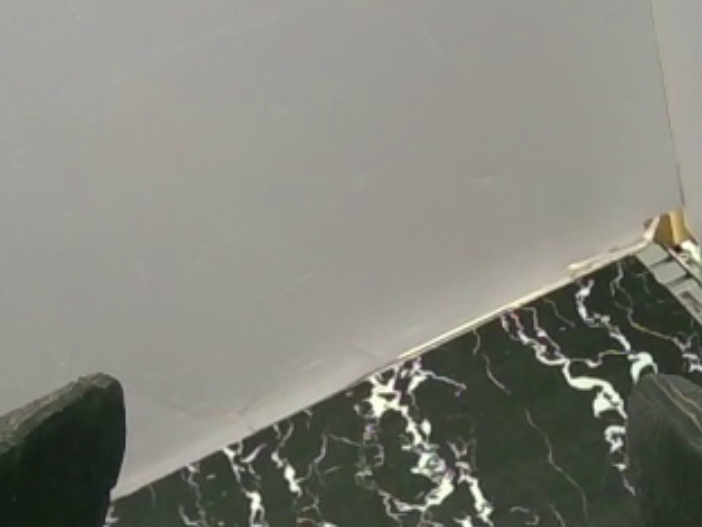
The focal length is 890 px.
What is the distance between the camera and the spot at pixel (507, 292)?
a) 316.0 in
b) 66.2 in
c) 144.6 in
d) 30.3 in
d

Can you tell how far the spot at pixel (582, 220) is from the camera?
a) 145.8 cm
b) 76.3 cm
b

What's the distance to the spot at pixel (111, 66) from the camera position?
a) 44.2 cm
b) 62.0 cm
b

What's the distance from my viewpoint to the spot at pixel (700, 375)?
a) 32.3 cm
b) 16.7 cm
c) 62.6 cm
c

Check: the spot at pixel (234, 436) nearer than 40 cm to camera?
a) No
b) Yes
a

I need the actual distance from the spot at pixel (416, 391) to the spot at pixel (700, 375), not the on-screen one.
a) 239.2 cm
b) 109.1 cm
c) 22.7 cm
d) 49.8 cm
c

